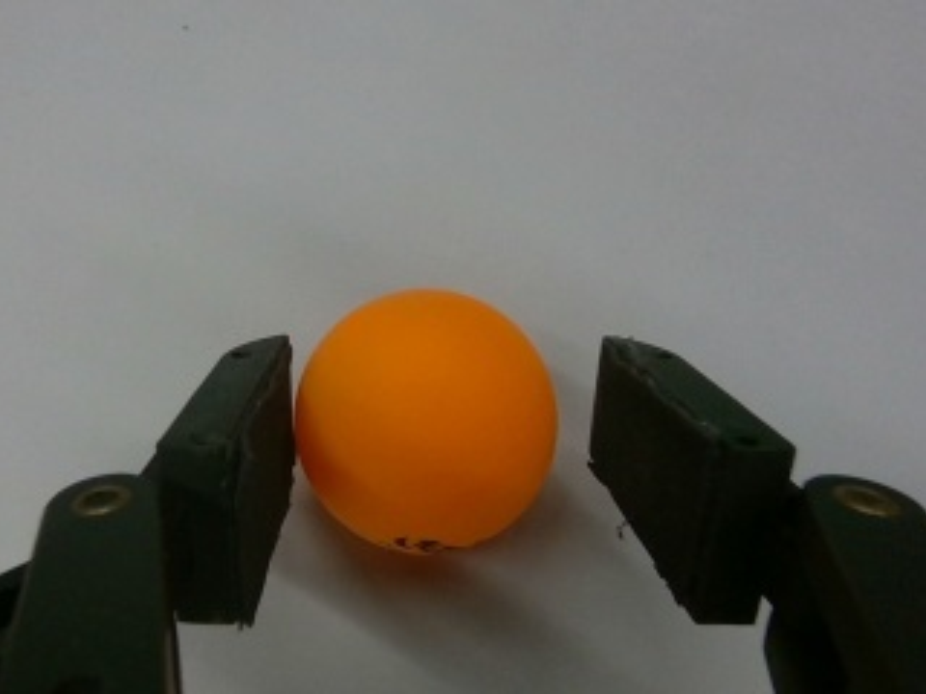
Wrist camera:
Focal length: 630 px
**Question:** Let's figure out how wide the orange ball is. Answer in meters.
**Answer:** 0.032 m.

**Question:** From the camera, how far is the orange ball? Answer in meters.
**Answer:** 0.081 m.

